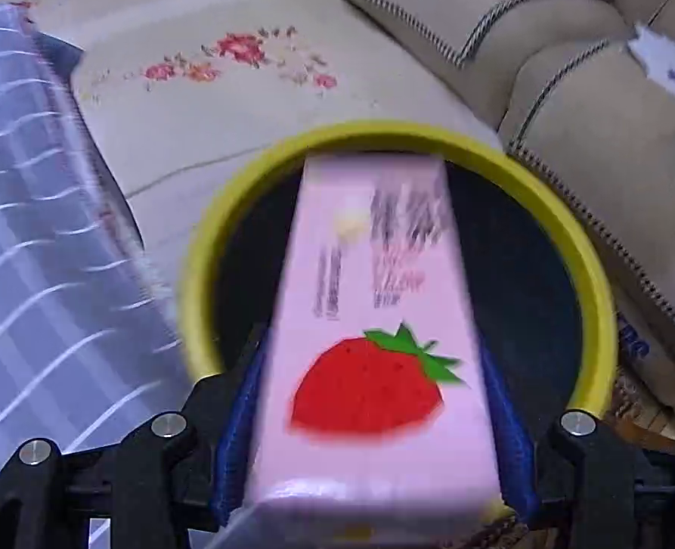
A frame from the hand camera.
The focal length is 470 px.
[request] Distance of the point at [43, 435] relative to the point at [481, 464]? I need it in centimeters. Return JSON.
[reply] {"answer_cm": 15}
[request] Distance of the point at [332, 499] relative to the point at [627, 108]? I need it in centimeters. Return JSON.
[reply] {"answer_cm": 85}
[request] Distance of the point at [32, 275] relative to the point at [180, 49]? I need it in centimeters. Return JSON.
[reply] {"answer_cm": 107}
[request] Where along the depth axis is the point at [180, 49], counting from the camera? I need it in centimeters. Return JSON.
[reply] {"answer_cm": 103}
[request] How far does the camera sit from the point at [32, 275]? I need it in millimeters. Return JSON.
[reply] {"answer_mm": 162}
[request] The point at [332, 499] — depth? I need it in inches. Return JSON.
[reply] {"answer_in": 3}
